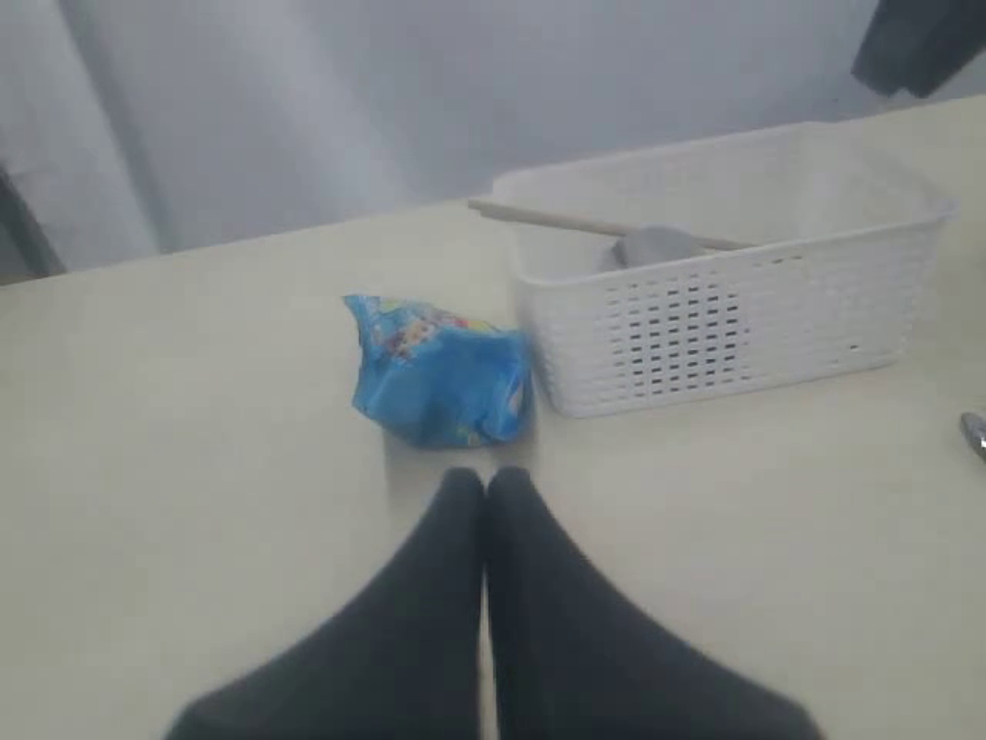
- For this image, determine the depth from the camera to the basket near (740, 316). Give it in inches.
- 15.4 in
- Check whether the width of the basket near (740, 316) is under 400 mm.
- yes
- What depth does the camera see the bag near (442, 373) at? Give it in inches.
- 14.6 in
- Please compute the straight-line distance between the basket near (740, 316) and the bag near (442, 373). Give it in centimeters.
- 15.6 cm
